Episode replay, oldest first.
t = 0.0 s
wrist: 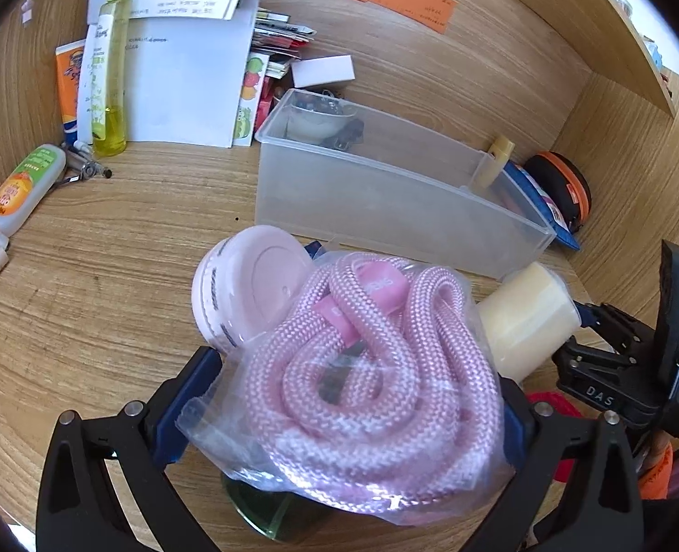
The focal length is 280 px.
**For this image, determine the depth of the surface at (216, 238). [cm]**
18.3

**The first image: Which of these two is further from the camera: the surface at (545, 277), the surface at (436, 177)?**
surface at (436, 177)

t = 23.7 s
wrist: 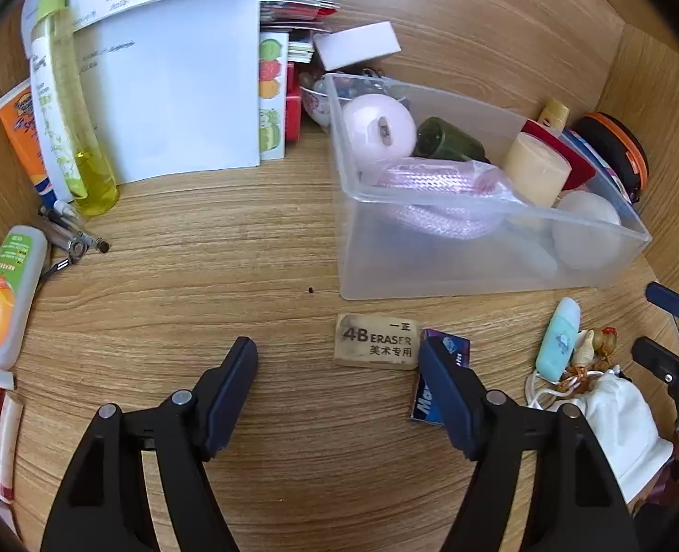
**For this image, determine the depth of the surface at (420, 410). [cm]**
11.0

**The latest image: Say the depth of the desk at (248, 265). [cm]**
15.4

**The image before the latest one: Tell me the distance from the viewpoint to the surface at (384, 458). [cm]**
6.2

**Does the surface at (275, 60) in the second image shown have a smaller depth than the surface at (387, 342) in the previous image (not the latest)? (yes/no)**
no

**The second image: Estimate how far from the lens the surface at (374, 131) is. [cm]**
16.8

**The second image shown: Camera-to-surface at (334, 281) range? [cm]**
15.5

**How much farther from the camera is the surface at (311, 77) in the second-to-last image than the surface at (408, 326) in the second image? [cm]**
13.5

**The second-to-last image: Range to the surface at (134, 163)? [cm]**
21.0

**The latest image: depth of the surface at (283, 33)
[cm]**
14.1

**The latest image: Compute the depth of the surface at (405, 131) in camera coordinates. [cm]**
17.4

